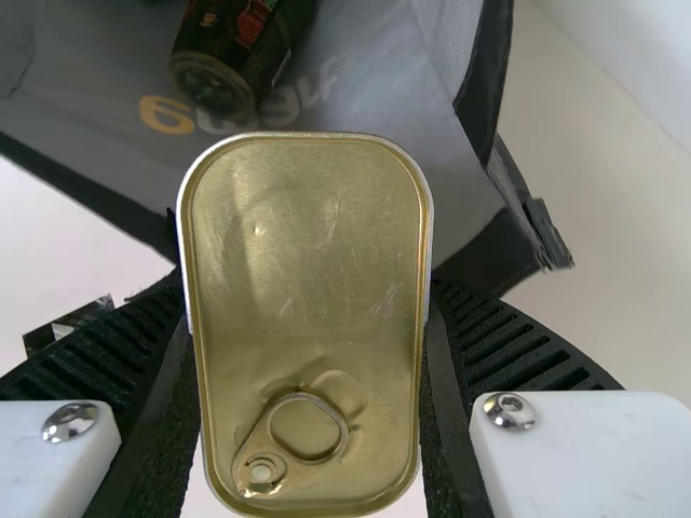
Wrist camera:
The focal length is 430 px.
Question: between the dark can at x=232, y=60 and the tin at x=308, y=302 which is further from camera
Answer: dark can

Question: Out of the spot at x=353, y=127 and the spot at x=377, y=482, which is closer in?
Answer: spot at x=377, y=482

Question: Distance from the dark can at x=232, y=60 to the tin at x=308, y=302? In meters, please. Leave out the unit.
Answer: 0.223

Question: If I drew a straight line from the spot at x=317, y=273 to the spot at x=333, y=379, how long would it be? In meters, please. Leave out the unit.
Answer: 0.025

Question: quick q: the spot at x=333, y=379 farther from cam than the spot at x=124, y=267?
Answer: no

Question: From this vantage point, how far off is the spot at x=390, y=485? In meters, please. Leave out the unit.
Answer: 0.104

